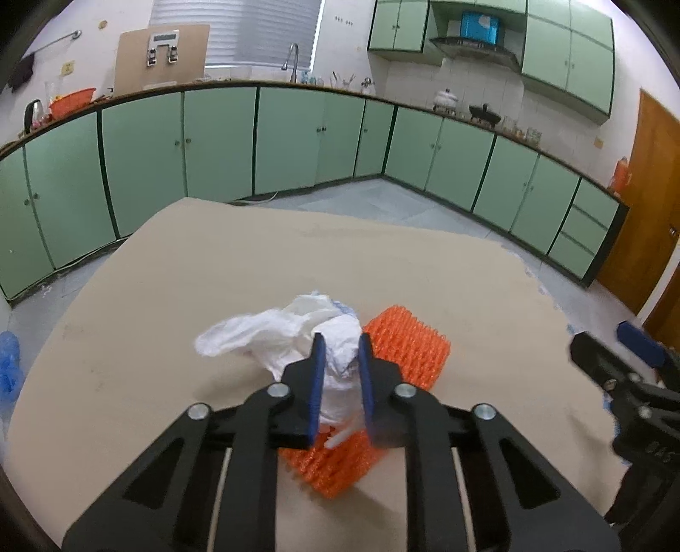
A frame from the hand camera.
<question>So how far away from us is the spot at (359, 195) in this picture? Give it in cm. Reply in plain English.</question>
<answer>The spot at (359, 195) sits 191.5 cm from the camera.</answer>
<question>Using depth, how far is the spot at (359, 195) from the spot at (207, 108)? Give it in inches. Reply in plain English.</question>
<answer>The real-world distance between the spot at (359, 195) and the spot at (207, 108) is approximately 49.7 in.</answer>
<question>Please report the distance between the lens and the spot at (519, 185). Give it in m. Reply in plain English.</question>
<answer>In camera coordinates, the spot at (519, 185) has a depth of 1.527 m.</answer>
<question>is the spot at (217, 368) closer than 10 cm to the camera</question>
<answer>no</answer>
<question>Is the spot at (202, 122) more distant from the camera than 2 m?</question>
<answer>no</answer>
